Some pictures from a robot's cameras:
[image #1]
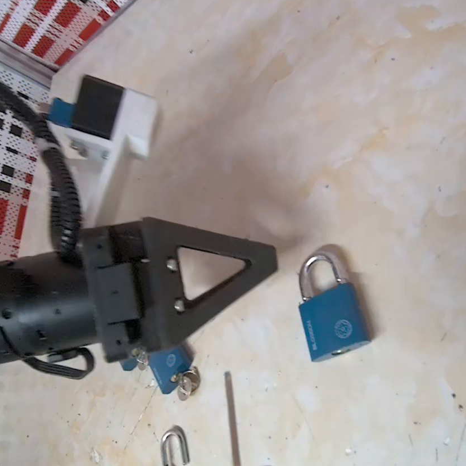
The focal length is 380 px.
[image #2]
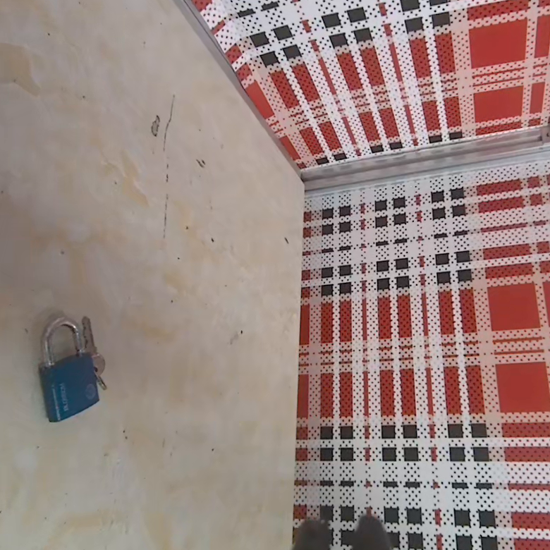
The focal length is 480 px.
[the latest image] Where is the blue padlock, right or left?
left
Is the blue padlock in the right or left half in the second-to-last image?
right
